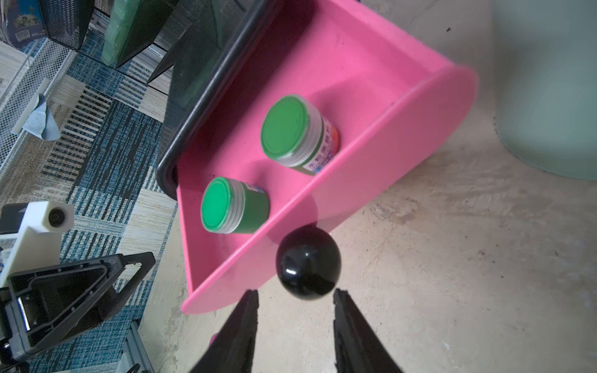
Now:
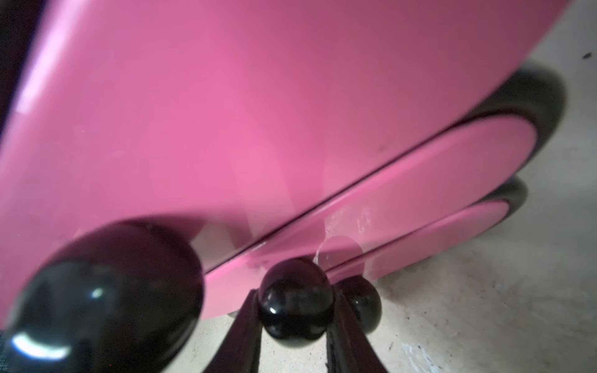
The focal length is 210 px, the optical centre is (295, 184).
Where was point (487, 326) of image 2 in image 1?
[408, 181]
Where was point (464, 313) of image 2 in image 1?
[398, 180]
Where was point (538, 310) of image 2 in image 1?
[428, 164]
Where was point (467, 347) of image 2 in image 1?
[400, 195]
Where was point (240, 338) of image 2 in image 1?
on the gripper
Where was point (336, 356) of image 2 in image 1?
on the gripper
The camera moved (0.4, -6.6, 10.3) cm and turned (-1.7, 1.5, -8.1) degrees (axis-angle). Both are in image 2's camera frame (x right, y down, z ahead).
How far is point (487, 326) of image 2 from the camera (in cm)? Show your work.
Match in image 1: (408, 181)
Lens distortion: small, but non-square pixels can throw off triangulation
Depth ≈ 11.4 cm
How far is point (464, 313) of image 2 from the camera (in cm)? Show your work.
Match in image 1: (398, 180)
Lens distortion: small, but non-square pixels can throw off triangulation
Depth ≈ 12.1 cm
